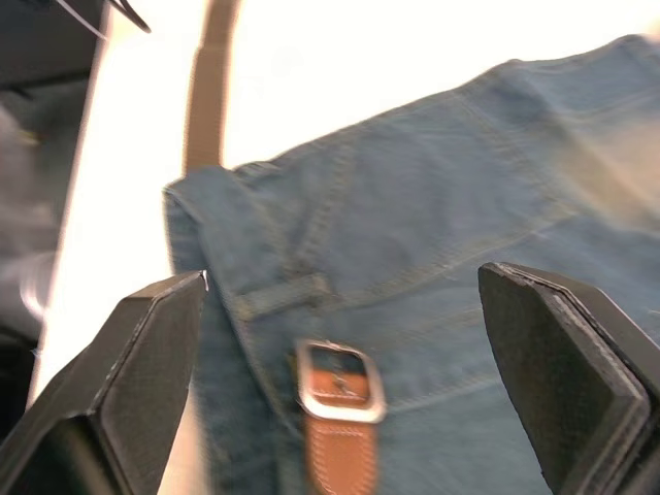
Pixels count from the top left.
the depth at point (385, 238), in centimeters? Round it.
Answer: About 26 cm
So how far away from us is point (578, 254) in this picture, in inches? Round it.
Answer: About 10 in
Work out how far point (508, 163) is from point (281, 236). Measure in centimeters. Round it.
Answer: About 17 cm
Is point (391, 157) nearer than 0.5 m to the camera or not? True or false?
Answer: True
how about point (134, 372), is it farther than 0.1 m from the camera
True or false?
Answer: False
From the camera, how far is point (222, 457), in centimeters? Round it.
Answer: About 20 cm
